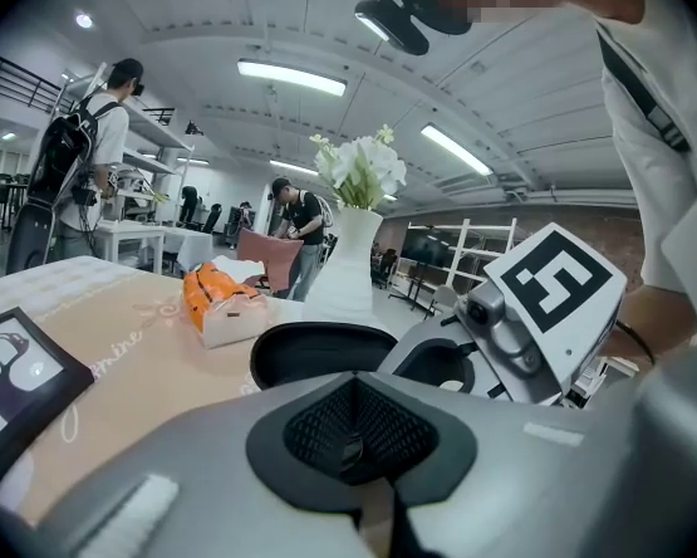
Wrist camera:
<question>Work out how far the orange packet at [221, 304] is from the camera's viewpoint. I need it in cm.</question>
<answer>About 21 centimeters from the camera.</answer>
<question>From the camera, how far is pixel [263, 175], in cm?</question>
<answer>The depth is 509 centimeters.</answer>
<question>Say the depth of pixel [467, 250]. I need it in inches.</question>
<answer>Its depth is about 125 inches.</answer>
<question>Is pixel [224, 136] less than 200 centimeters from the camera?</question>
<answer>Nope</answer>
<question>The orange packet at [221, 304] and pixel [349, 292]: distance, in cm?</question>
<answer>Looks like 16 centimeters.</answer>
